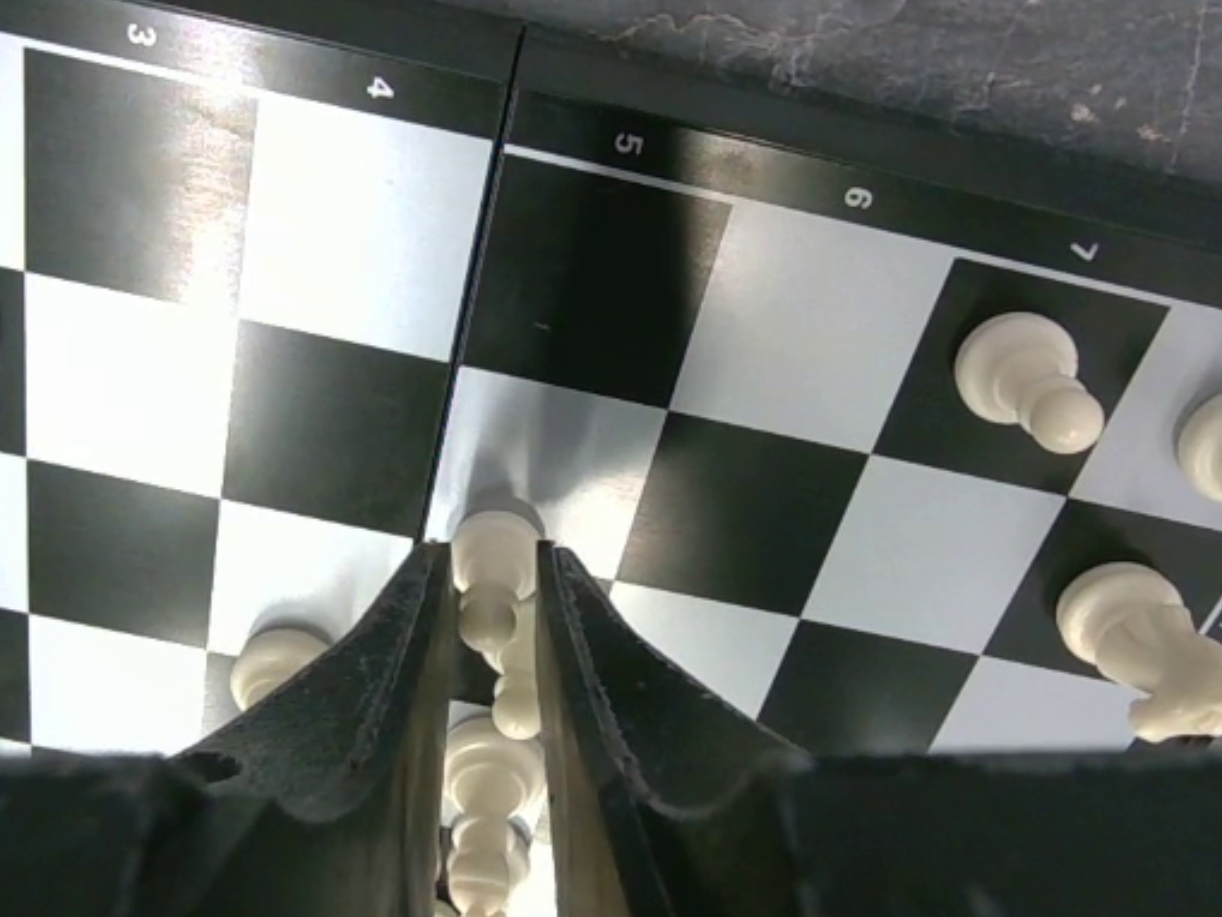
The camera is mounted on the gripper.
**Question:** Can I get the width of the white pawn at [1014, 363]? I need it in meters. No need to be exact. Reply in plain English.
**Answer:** 0.02 m

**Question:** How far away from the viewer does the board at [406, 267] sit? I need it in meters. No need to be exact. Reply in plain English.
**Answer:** It's about 0.15 m away.

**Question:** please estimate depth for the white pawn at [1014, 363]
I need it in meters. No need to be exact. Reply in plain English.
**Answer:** The white pawn at [1014, 363] sits about 0.14 m away.

